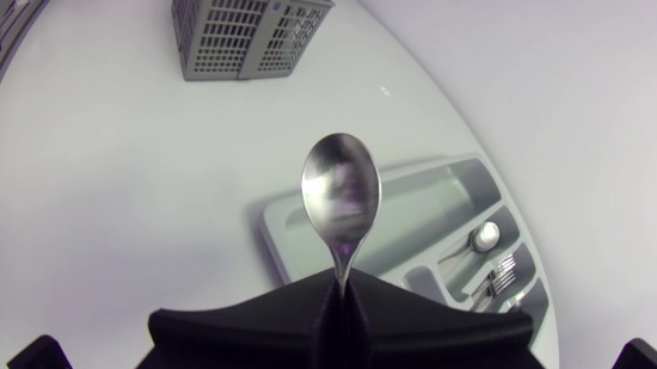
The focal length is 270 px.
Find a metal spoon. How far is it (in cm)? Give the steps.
Position in the image: (341, 185)
Edge pixels: (312, 224), (380, 194)
Size in the image = sqrt((380 - 312)^2 + (224 - 194)^2) = 74 px
Physical size ≈ 2.5 cm
Distance = focal length * physical size / size in the image = 270 * 2.5 / 74 = 9.1 cm
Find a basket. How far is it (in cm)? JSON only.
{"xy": [243, 37], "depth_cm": 22.9}
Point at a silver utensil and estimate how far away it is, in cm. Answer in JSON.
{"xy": [484, 237], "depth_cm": 35.8}
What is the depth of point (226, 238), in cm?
19.5
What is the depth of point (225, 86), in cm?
26.5
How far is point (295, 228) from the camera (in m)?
0.226
